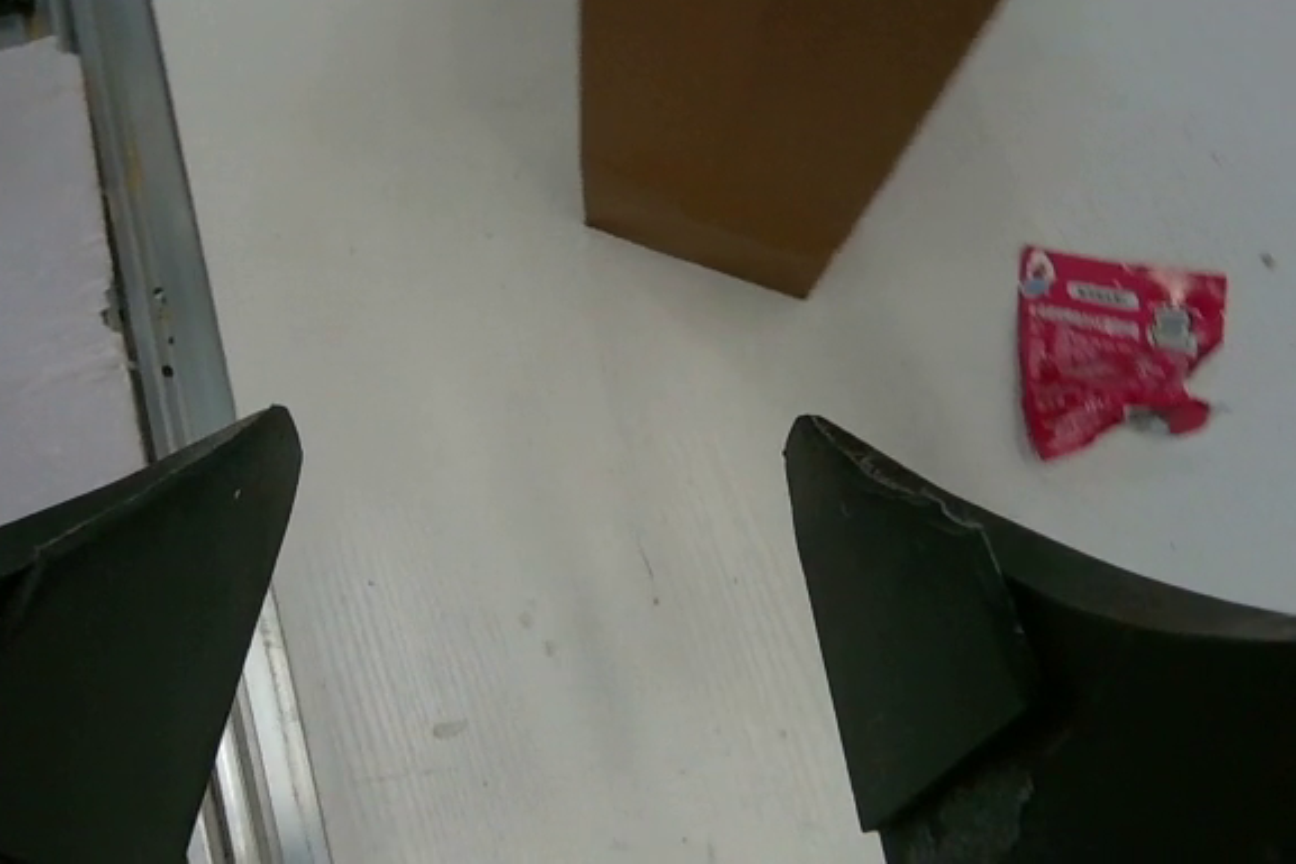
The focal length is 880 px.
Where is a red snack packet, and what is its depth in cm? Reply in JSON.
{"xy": [1112, 335], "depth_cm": 39.8}
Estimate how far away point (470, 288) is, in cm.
41.3
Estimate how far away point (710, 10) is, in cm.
24.6
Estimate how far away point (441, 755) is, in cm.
35.4
